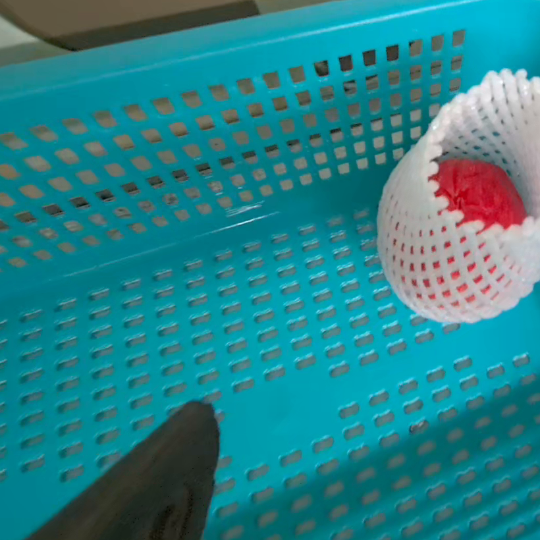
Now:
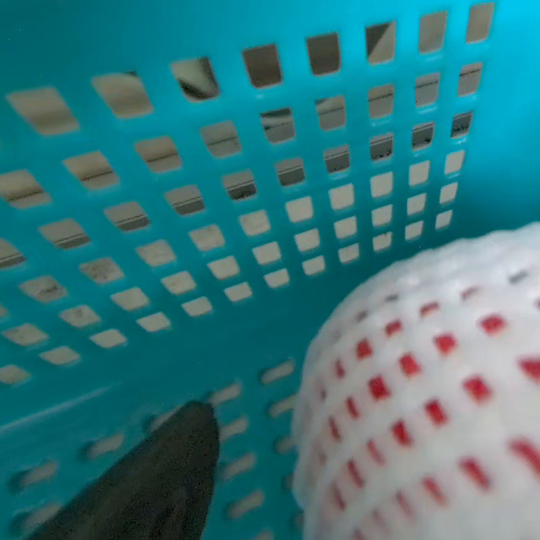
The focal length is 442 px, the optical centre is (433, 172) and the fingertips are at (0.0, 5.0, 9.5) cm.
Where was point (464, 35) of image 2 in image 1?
[452, 43]
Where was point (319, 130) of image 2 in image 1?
[388, 85]
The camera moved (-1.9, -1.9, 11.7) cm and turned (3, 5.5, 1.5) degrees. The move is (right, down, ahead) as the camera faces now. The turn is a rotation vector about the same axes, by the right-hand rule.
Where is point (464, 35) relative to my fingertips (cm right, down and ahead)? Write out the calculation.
In image 1: (452, 43)
Lens distortion: small
With the camera's turn undone = (452, 43) rotated by (-3, -5.5, -1.5) degrees = (407, 68)
Shift in x = 407 - 464 = -57 px
Pixels from centre = 407 - 433 = -26 px
Depth = (focal length * move right - pixels from centre * move ahead) / shift = (442 * (-1.9) - (-26) * 11.7) / (-57) = (-839.8 - (-304.2)) / (-57) = -535.6 / (-57) = 9.4 cm
Right of the camera ~ 0.7 cm
Down from the camera ~ -2.7 cm
Offset = (right, down, depth) - fingertips = (0.7, -2.7, 9.4) - (0.0, 5.0, 9.5) = (0.7, -7.7, -0.1) cm
Between the fingers? no
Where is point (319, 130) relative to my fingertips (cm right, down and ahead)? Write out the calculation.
In image 1: (388, 85)
Lens distortion: small
With the camera's turn undone = (388, 85) rotated by (-3, -5.5, -1.5) degrees = (343, 110)
Shift in x = 343 - 319 = 24 px
Pixels from centre = 343 - 433 = -90 px
Depth = (focal length * move right - pixels from centre * move ahead) / shift = (442 * (-1.9) - (-90) * 11.7) / 24 = (-839.8 - (-1053)) / 24 = 213.2 / 24 = 8.9 cm
Right of the camera = (x - centre x) * depth / focal length = (319 - 433) * 8.9 / 442 = -2.3 cm
Down from the camera = (y - centre y) * depth / focal length = (130 - 172) * 8.9 / 442 = -0.8 cm
Offset = (right, down, depth) - fingertips = (-2.3, -0.8, 8.9) - (0.0, 5.0, 9.5) = (-2.3, -5.8, -0.6) cm
Between the fingers? no
